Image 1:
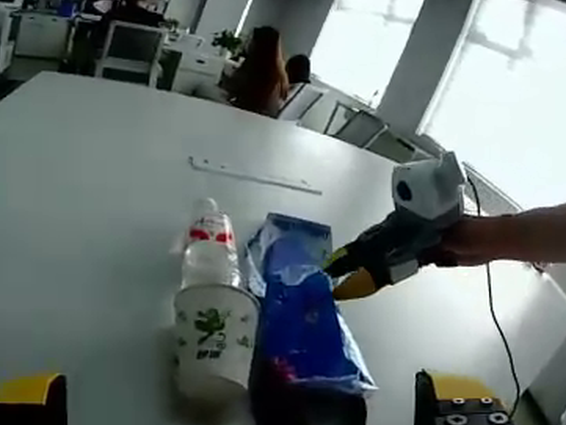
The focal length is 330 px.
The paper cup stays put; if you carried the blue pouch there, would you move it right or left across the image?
left

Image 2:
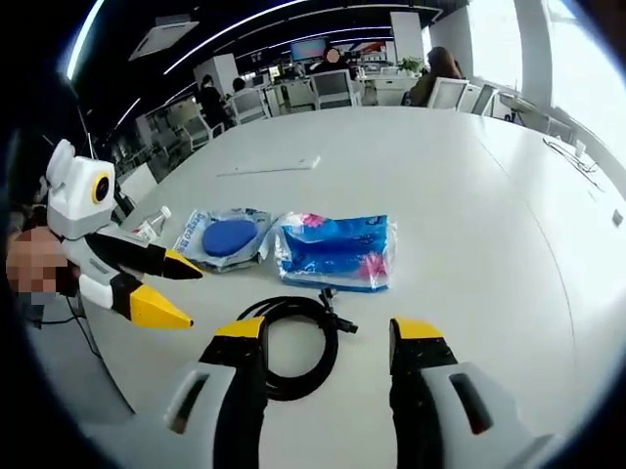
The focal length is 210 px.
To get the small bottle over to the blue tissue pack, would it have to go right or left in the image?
right

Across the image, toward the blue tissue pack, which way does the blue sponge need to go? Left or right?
right

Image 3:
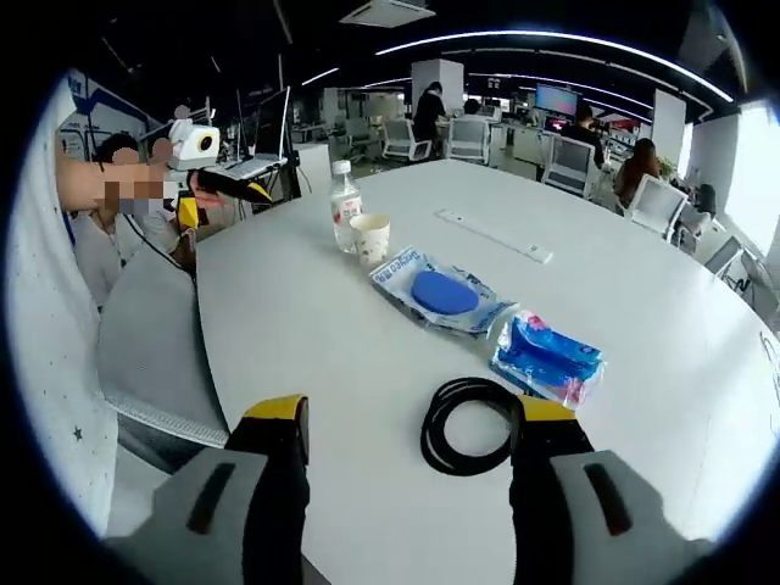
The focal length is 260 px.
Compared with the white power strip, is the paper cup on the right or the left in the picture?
left

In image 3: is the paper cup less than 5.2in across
Yes.

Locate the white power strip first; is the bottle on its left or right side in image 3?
left

